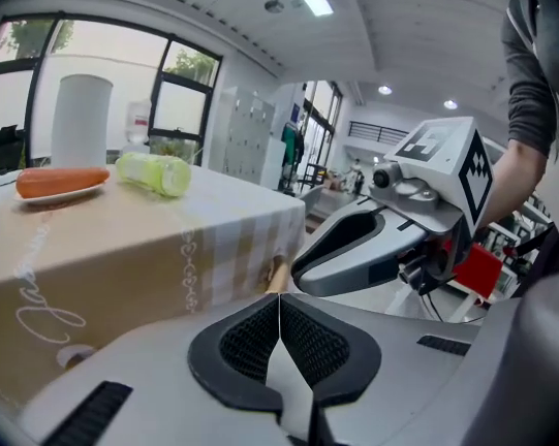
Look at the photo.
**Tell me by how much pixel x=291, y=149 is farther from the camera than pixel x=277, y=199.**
2.87 meters.

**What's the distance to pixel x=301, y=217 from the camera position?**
0.39 meters.

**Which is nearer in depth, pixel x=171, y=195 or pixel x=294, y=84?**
Pixel x=171, y=195.

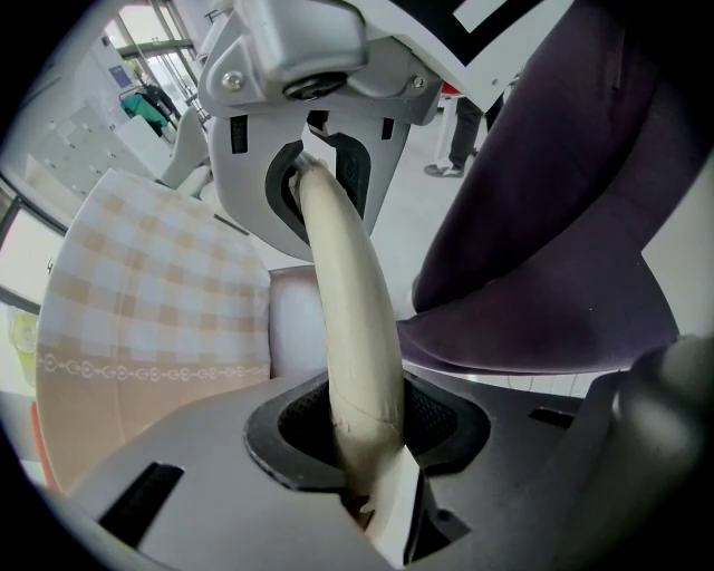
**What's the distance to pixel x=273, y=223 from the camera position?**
0.09 meters.

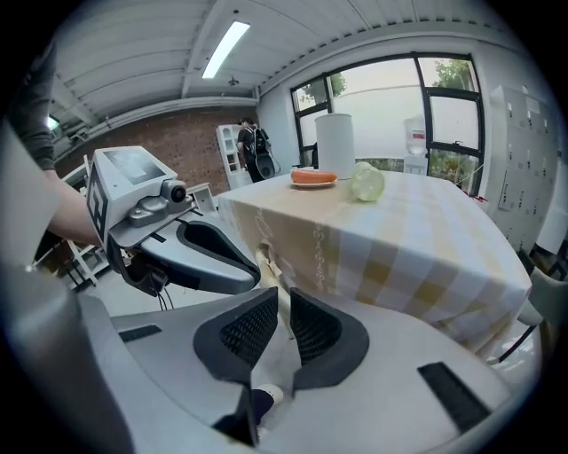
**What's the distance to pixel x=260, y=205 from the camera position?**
0.31 meters.

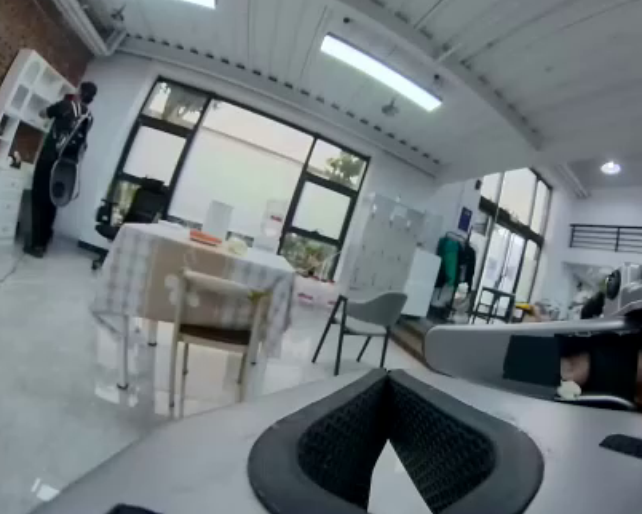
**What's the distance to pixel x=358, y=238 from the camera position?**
3.21 meters.

